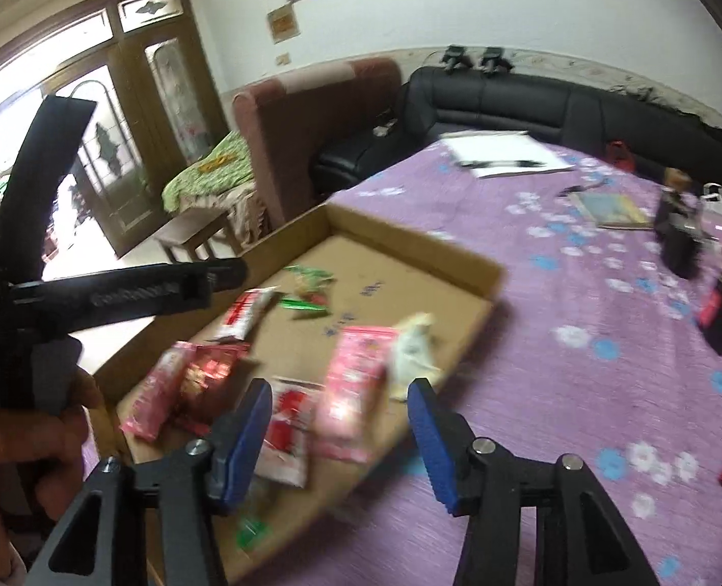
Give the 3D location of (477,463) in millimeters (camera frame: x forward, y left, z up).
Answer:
(62, -28, -40)

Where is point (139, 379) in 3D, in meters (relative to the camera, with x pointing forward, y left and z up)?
(0.223, 0.198, -0.077)

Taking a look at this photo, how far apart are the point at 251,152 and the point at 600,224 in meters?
1.288

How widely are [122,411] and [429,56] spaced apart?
6.186 ft

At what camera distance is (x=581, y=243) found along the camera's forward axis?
28.0cm

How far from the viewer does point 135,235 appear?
93.26 inches

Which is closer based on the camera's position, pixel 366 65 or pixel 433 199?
pixel 433 199

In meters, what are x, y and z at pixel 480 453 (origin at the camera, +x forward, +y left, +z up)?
(0.064, -0.029, -0.038)

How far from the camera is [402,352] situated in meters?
0.195

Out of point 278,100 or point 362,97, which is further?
point 362,97

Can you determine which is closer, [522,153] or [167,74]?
[522,153]

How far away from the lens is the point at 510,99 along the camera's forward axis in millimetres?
1045

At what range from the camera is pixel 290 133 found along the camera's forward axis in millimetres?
1165

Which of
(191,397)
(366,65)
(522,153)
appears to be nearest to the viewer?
(191,397)

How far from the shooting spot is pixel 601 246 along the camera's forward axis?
0.272m

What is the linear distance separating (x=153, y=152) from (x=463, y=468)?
3225mm

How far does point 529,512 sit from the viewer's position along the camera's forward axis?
0.123 m

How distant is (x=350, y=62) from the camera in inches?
49.63

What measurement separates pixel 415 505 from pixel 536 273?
0.219 m

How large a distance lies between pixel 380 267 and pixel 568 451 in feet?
0.713

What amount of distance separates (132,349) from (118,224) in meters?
2.926

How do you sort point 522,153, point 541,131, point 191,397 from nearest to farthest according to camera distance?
point 191,397
point 522,153
point 541,131

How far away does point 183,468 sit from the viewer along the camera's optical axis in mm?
59
